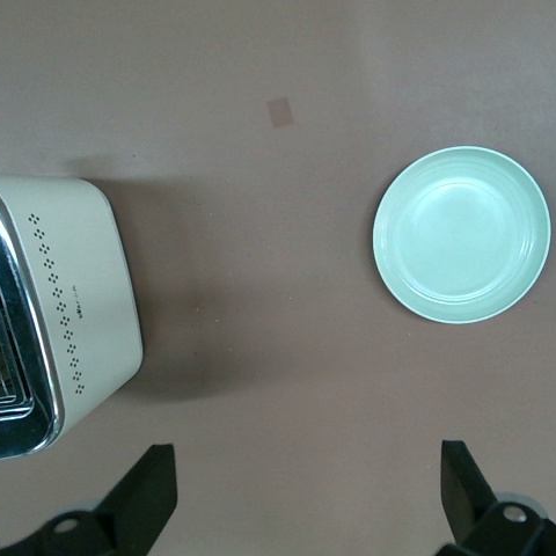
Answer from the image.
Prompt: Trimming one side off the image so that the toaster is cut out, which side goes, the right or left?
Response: left

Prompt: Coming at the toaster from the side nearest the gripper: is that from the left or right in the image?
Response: right

